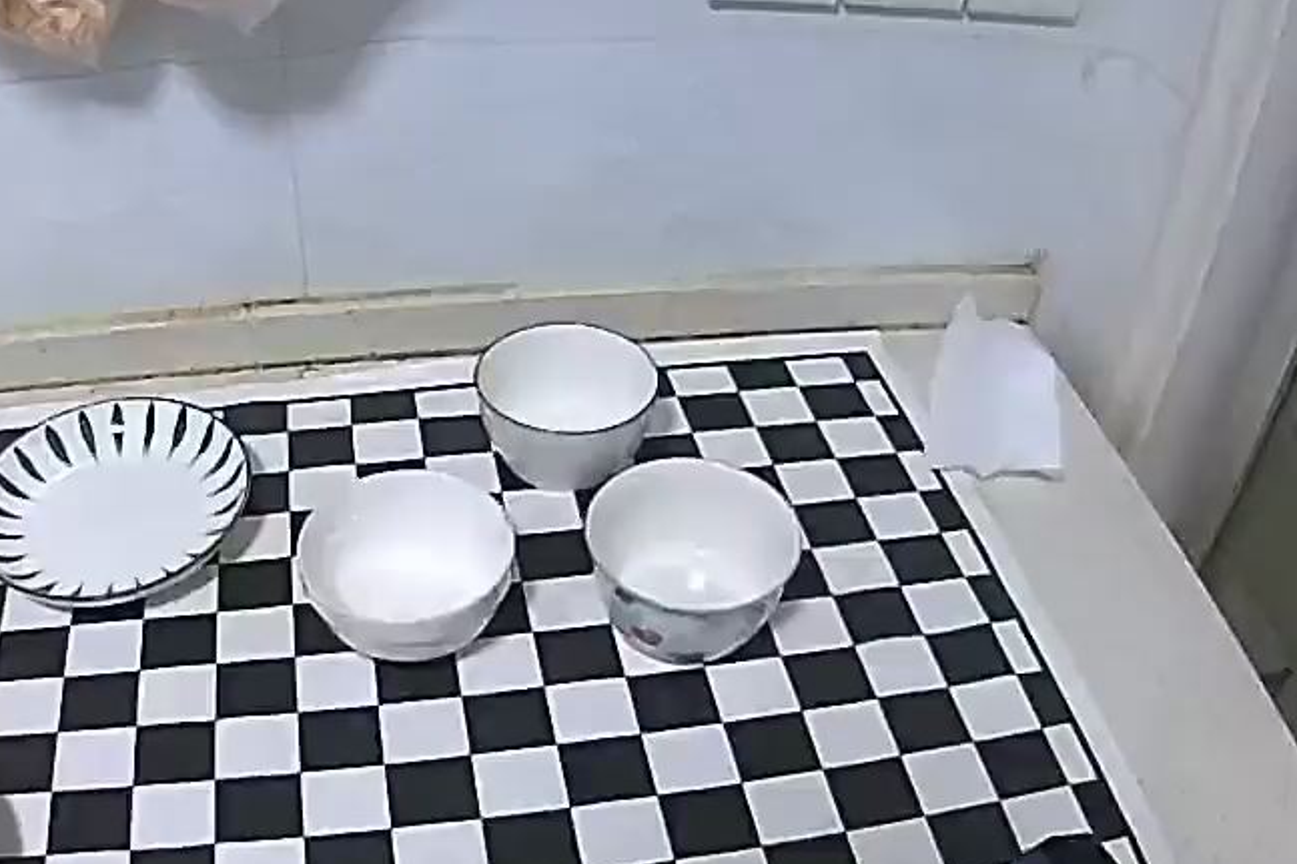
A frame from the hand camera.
> A vertical line starts at the photo's centre and slides sideways. To cross the white tissue before reaching a side edge, which way should it slide, right or left?
right
> To grab the white tissue, should the gripper move toward the left or right side of the image?
right
> In standard image coordinates, is the x value of the white bowl at column 399, row 560 greater than half the image width?
no
> Which side edge of the image, left or right, would the white bowl at column 399, row 560 reach if pushed sideways along the longest route out?
right
